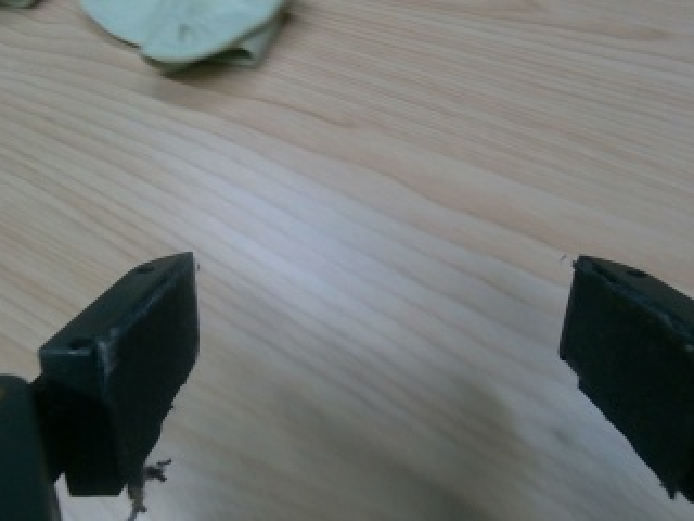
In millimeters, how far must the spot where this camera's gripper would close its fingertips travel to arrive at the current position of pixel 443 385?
35

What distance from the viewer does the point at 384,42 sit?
19.5 cm

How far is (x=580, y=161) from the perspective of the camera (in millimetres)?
159

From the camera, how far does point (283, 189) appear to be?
0.521 ft

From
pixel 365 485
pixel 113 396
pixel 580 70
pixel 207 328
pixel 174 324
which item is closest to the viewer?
pixel 113 396

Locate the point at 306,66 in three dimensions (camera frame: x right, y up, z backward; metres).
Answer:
(-0.016, 0.079, -0.190)

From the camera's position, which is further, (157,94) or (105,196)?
(157,94)

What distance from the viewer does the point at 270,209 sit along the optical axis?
0.155 metres

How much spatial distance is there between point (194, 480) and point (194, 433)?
0.011 m

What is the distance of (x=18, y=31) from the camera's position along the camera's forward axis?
0.702ft

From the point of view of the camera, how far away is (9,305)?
0.141m

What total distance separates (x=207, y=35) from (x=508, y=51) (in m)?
0.119

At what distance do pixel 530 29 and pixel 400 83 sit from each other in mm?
62

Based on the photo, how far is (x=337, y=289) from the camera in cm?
13.9

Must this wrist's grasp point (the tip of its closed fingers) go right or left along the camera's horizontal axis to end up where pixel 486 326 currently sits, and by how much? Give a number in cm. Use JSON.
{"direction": "right", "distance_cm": 3.3}

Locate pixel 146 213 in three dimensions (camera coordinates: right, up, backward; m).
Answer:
(-0.068, 0.016, -0.156)

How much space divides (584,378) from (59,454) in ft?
0.293

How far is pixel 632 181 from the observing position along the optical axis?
155 mm

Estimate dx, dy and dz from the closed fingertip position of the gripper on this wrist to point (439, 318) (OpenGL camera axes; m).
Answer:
(0.020, -0.010, -0.021)

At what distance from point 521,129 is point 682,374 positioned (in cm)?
11.9

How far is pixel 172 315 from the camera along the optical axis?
0.084 metres

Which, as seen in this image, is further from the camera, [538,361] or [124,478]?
[538,361]

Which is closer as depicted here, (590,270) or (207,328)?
(590,270)

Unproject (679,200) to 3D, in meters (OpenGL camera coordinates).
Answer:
(0.105, 0.019, -0.150)

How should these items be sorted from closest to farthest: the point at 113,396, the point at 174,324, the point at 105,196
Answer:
the point at 113,396 → the point at 174,324 → the point at 105,196

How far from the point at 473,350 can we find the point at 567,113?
98 mm

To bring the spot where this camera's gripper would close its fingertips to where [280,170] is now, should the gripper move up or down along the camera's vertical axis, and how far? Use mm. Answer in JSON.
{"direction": "up", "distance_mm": 38}
